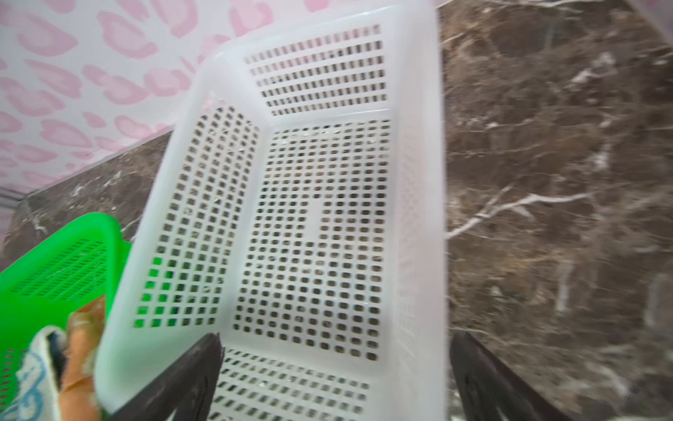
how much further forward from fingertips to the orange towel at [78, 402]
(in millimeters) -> Around 49 millimeters forward.
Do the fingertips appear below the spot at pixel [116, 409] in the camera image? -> No.
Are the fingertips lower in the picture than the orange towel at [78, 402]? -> No.
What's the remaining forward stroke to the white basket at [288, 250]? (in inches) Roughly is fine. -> 7 inches along the approach axis.
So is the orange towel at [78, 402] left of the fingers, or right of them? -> left
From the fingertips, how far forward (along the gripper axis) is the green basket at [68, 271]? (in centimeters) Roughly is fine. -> Still 19 centimeters.
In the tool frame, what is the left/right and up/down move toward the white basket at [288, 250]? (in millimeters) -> Move the gripper 54 millimeters left and 84 millimeters down.
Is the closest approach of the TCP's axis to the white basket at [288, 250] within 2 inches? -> No.
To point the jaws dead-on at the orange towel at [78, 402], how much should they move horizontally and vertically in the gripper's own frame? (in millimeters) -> The in-plane displacement from the gripper axis to the orange towel at [78, 402] amounts to 214 millimeters left and 136 millimeters down.
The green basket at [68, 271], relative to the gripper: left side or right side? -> It's left for the green basket at [68, 271].
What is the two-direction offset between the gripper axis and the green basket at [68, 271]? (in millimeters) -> To center the green basket at [68, 271] on the tool axis, the gripper moves 349 millimeters left and 118 millimeters down.
